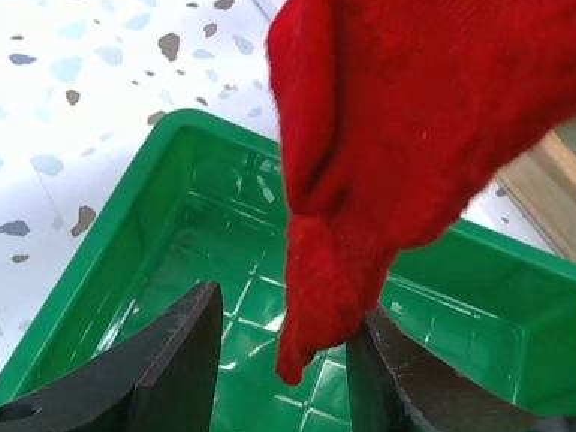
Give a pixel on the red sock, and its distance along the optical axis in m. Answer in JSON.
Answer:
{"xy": [455, 36], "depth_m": 0.073}

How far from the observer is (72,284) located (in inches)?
9.77

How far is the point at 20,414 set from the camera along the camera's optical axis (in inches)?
2.85

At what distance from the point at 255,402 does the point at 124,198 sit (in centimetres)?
12.0

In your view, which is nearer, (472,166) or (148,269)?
(472,166)

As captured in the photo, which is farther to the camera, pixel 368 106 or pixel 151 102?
pixel 151 102

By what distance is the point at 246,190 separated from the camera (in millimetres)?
326

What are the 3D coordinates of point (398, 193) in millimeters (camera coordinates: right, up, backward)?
(16, 3, -86)

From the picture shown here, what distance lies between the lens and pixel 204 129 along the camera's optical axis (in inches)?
11.71

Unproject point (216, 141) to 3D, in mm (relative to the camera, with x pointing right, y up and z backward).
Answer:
(-37, 38, -301)

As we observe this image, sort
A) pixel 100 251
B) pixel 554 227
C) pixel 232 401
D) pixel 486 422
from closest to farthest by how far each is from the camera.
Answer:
pixel 486 422
pixel 100 251
pixel 232 401
pixel 554 227

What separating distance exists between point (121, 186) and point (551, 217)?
258 millimetres

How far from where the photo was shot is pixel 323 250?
0.347 feet

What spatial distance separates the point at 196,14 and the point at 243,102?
8.1 centimetres

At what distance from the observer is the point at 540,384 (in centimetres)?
29.9

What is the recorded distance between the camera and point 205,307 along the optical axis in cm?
12.7

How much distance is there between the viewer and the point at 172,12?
40.8 cm
